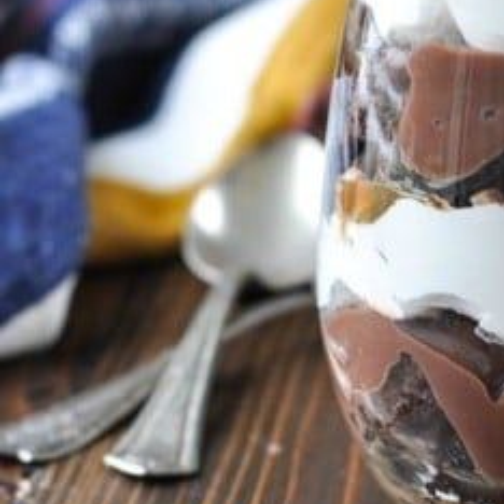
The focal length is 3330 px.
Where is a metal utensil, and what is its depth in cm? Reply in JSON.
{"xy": [227, 259], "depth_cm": 77.9}
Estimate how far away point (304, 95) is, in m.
0.818
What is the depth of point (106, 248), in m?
0.795
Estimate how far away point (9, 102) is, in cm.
76.3
